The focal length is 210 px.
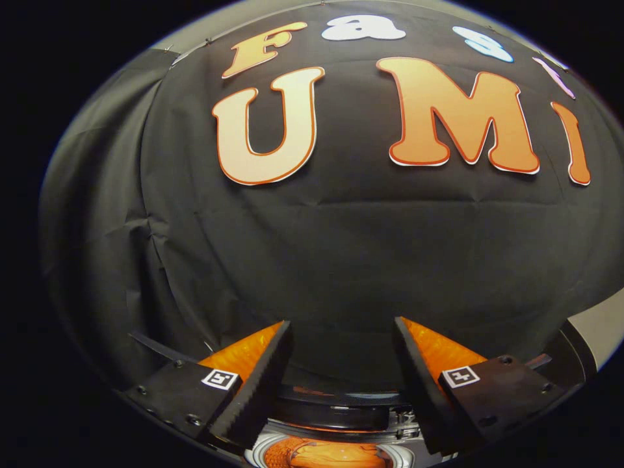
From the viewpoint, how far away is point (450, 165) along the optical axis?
12.99 inches

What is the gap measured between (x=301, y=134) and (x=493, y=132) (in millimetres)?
437

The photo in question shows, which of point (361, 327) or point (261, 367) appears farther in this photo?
point (361, 327)

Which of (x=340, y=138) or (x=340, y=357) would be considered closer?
(x=340, y=138)

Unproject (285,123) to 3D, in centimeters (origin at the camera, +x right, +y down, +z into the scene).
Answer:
(-7.0, -28.6, 41.0)

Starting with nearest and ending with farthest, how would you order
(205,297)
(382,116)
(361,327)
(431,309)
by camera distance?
(382,116), (431,309), (361,327), (205,297)

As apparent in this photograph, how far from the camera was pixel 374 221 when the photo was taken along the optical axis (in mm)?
410

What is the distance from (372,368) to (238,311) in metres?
0.489

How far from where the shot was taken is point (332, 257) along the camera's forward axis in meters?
0.460

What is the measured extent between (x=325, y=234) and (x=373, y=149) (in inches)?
8.98

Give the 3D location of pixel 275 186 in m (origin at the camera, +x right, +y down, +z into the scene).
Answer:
(-0.085, -0.123, 0.459)

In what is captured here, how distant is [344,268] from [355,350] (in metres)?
0.311

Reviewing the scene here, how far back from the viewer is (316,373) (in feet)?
1.991

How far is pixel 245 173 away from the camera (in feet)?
1.553

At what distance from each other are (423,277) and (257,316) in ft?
1.643

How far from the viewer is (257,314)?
1.968 feet

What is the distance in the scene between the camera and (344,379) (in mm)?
568

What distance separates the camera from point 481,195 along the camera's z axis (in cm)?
32.1

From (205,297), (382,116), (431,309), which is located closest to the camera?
(382,116)

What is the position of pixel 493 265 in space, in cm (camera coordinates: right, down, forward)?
(41.0, 8.4, 34.0)

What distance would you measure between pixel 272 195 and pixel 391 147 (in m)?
0.285

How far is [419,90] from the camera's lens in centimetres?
29.9
